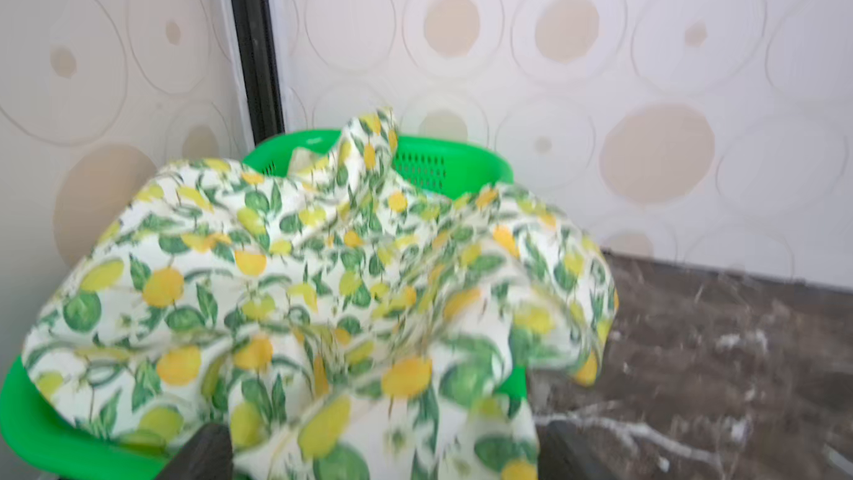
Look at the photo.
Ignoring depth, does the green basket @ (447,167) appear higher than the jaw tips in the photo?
yes

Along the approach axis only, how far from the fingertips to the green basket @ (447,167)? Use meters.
0.365 m

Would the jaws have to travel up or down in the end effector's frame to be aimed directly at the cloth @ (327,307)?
down

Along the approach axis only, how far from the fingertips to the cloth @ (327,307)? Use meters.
0.197 m

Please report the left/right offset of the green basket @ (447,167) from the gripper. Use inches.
2.9 in right

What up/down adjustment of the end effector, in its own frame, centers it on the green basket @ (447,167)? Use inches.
3.1 in down

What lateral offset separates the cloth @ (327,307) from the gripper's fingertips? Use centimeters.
4.0 cm left

